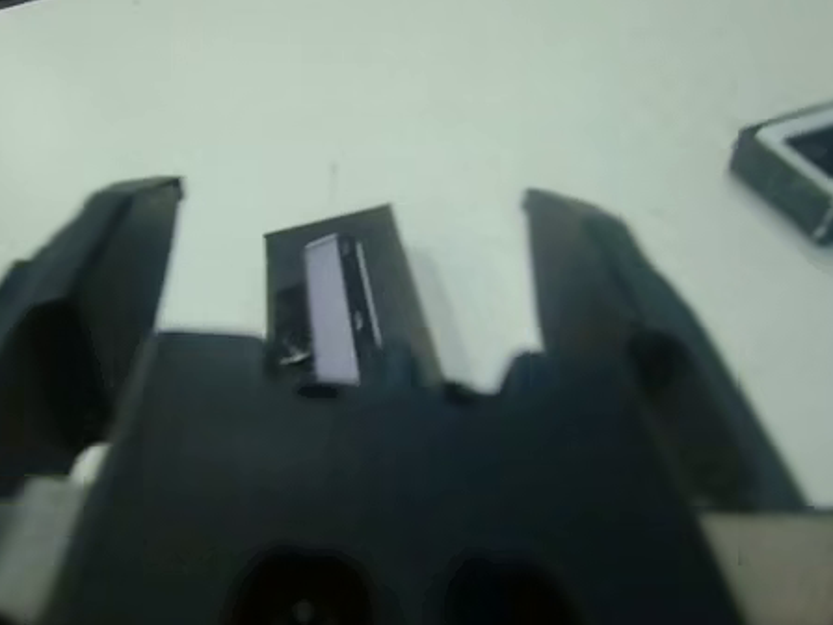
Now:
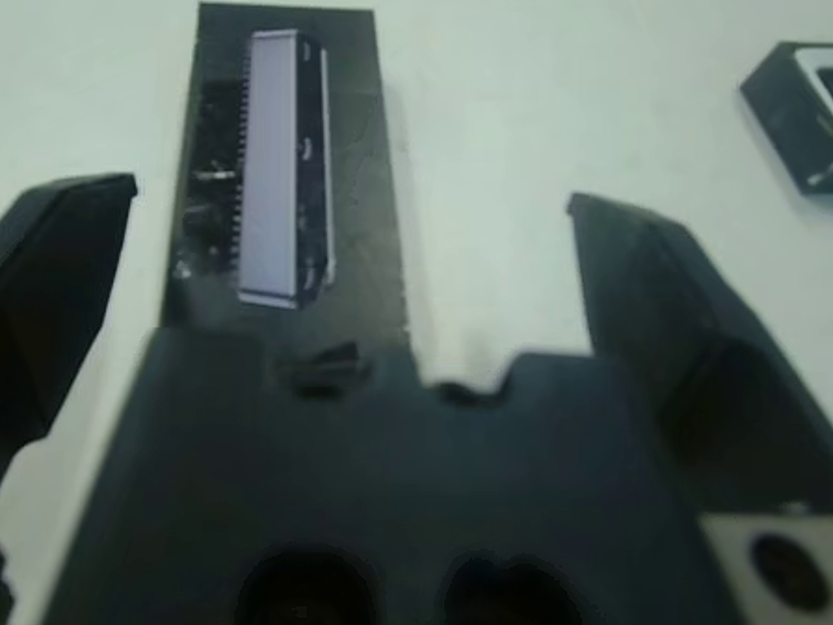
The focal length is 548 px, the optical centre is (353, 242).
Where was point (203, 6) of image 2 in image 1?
[267, 237]
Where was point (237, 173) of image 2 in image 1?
[309, 353]
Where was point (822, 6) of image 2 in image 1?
[787, 79]
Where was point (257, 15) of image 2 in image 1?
[307, 232]
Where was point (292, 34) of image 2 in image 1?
[334, 237]
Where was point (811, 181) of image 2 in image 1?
[817, 234]
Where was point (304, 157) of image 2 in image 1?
[357, 327]
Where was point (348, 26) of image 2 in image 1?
[375, 220]
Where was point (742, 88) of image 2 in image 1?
[732, 171]
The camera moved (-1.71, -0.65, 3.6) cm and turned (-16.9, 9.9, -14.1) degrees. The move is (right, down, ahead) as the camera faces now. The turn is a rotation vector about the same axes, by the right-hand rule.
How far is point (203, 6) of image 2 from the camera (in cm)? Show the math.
Same point in image 1: (267, 237)
Lens distortion: small
Corrected for the turn = (267, 237) rotated by (16.9, -9.9, 14.1) degrees = (184, 31)
Shift in y = 31 - 6 = 25 px
Pixels from centre = 31 - 242 = -211 px
Depth = (focal length * move down - pixels from centre * move ahead) / shift = (548 * (-0.65) - (-211) * 3.6) / 25 = (-356.2 - (-759.6)) / 25 = 403.4 / 25 = 16.1 cm
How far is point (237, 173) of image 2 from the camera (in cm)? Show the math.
Same point in image 1: (309, 353)
Lens distortion: small
Corrected for the turn = (309, 353) rotated by (16.9, -9.9, 14.1) degrees = (206, 166)
Shift in x = 206 - 237 = -31 px
Pixels from centre = 206 - 353 = -147 px
Depth = (focal length * move right - pixels from centre * move ahead) / shift = (548 * (-1.71) - (-147) * 3.6) / (-31) = (-937.08 - (-529.2)) / (-31) = -407.88 / (-31) = 13.2 cm
